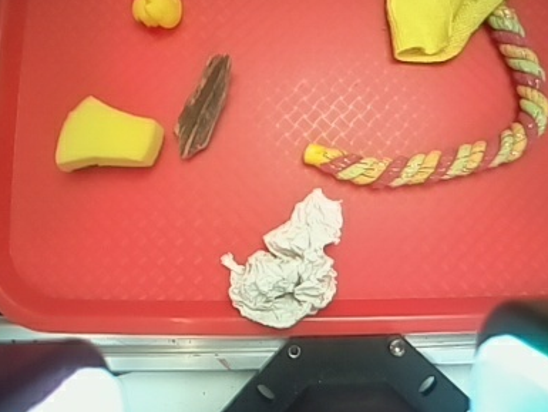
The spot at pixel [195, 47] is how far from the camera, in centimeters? Around 29.8 cm
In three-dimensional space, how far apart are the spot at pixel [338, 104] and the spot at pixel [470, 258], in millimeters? Around 124 mm
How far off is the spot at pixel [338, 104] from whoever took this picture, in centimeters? Around 28.8 cm
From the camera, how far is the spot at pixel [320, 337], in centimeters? Around 27.0 cm
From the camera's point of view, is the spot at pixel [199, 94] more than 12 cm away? Yes
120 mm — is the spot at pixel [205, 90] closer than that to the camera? No
